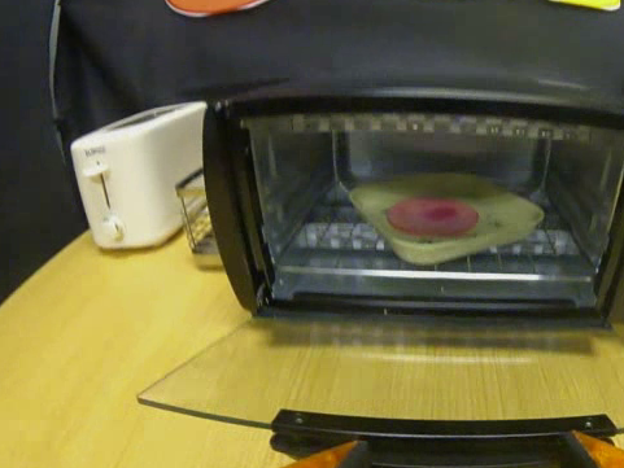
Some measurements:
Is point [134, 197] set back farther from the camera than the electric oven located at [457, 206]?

yes

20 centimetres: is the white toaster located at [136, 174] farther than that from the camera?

yes

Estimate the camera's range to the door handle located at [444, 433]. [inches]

Around 5.6 inches.

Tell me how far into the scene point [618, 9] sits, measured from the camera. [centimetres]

42.5 centimetres or so.

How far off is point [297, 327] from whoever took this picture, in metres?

Maybe 0.319 metres.

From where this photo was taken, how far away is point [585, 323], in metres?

0.238 metres from the camera.

